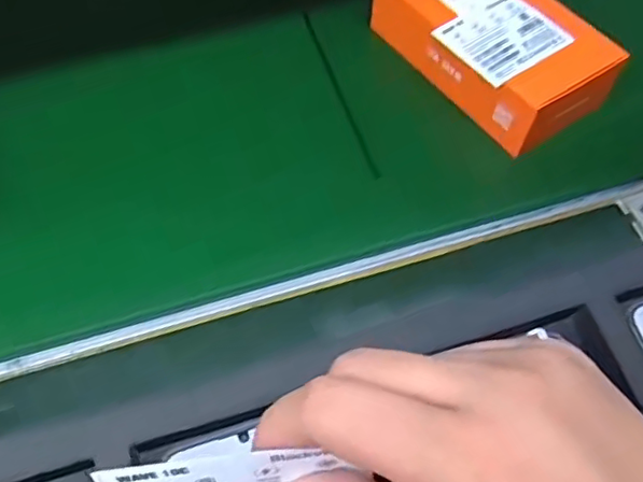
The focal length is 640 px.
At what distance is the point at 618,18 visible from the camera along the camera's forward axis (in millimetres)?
1303

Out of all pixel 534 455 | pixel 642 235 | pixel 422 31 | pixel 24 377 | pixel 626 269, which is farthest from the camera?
pixel 422 31

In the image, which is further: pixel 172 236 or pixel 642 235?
pixel 172 236

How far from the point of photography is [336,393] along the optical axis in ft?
0.561

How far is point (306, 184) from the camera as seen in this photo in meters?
0.558

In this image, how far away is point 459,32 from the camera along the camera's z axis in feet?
1.688

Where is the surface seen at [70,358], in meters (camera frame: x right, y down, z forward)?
(-0.167, 0.078, 0.414)

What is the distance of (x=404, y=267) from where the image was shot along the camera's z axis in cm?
46.1

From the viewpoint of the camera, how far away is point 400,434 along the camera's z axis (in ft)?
0.519

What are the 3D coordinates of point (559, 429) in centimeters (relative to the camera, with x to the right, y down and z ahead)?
(5.9, 4.7, 16.0)

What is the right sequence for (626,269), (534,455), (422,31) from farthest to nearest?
(422,31), (626,269), (534,455)

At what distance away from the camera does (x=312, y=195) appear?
0.557m

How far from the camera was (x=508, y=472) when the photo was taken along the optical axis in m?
0.151

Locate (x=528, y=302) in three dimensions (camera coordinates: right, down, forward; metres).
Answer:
(0.118, 0.035, 0.369)

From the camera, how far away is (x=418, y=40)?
0.548 meters

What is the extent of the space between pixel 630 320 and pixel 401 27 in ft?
1.132

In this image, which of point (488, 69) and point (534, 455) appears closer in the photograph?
point (534, 455)

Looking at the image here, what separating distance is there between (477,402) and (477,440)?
1.0cm

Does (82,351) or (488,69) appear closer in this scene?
(82,351)

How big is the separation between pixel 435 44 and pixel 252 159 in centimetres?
18.5

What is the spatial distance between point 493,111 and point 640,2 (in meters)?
0.938

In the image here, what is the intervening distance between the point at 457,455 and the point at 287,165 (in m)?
0.432

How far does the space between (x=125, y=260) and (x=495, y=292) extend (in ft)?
1.117
